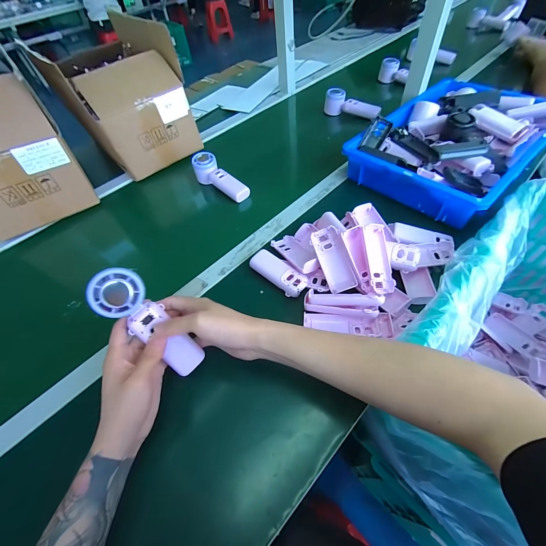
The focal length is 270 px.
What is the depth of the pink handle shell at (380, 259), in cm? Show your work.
Edges: (370, 223), (385, 294)
True size ≈ 11.3 cm
Apparent size = √((385 - 370)² + (294 - 223)²) = 73 px
Depth = focal length × true size / apparent size = 270 × 11.3 / 73 = 41.8 cm
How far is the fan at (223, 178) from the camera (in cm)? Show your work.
Edges: (192, 156), (241, 202)
True size ≈ 15.9 cm
Apparent size = √((241 - 192)² + (202 - 156)²) = 67 px
Depth = focal length × true size / apparent size = 270 × 15.9 / 67 = 64.1 cm
